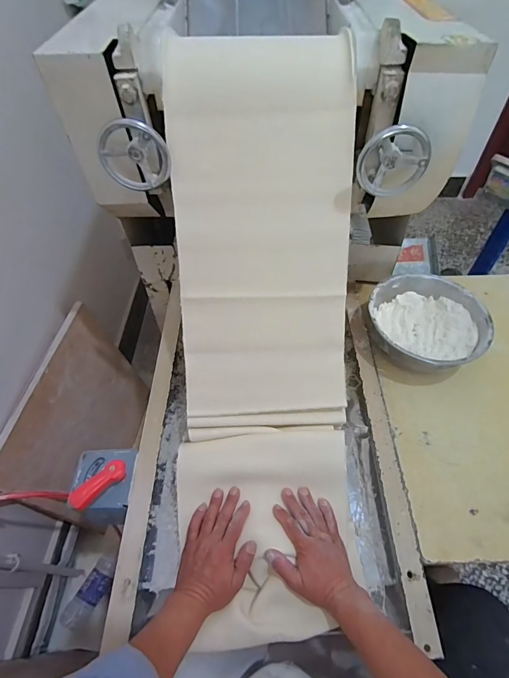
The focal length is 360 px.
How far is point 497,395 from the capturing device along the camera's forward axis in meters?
0.631

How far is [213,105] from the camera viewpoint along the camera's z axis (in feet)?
1.710

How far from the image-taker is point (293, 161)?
551 millimetres

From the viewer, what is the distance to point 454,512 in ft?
1.720

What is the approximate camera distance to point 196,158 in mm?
540

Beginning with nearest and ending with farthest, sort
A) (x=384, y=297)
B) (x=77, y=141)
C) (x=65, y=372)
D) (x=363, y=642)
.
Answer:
1. (x=363, y=642)
2. (x=77, y=141)
3. (x=384, y=297)
4. (x=65, y=372)

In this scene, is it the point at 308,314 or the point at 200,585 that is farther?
the point at 308,314

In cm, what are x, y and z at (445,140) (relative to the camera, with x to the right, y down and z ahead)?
(26.5, -27.5, 49.1)

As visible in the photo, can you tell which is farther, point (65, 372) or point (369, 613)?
point (65, 372)

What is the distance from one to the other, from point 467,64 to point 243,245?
0.370 m

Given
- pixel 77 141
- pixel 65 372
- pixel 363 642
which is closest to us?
pixel 363 642

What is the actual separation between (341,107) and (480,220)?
1.888 meters

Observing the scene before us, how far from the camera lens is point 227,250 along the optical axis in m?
0.590

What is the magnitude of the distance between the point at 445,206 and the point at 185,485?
2.194m

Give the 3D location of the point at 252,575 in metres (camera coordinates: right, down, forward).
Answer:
(-0.002, 0.341, 0.506)

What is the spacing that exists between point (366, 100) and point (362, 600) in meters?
0.685

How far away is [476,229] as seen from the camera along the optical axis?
6.337 ft

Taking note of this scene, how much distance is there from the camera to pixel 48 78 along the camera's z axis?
479 mm

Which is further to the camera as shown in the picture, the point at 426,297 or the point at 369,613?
the point at 426,297

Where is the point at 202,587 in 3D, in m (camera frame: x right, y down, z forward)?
(-0.068, 0.331, 0.469)

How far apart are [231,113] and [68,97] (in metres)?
0.216

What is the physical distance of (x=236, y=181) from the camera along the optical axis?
0.562m

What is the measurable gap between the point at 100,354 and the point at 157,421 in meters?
0.511
